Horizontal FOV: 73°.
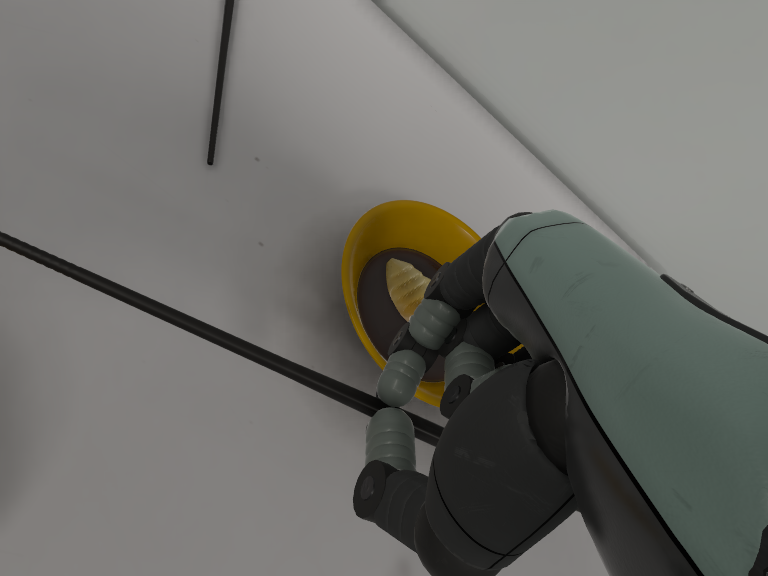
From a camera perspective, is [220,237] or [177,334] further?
[220,237]

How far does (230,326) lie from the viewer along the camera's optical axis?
28.4 centimetres

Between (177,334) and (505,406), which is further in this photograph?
(177,334)

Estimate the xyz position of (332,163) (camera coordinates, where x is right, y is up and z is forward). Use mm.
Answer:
(-38, 92, 380)

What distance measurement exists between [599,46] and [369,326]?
1.144 ft

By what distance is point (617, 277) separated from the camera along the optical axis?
0.331 ft

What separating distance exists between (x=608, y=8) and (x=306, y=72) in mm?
264

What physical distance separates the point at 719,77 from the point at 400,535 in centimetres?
48.8

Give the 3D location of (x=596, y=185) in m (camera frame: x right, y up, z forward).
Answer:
(0.229, 0.110, 0.555)

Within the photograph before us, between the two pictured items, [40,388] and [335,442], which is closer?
[40,388]

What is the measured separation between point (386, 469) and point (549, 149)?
0.478 meters

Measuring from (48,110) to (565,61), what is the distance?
1.383 feet

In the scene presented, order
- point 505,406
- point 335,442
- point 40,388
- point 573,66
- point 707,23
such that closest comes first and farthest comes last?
point 505,406
point 40,388
point 335,442
point 707,23
point 573,66

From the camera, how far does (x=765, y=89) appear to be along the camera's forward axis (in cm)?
43.8

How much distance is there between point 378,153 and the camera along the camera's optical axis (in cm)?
41.3

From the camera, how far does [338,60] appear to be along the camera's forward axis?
0.434 metres

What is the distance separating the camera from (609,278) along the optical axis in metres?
0.101

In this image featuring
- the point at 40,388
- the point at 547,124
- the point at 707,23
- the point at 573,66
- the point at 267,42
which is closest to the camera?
the point at 40,388

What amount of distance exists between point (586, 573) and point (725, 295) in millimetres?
393

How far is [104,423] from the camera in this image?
23.3cm

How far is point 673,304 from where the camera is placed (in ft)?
0.300

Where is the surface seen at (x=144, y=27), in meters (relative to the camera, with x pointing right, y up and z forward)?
(-0.157, 0.171, 0.338)

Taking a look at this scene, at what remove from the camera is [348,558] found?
10.50 inches
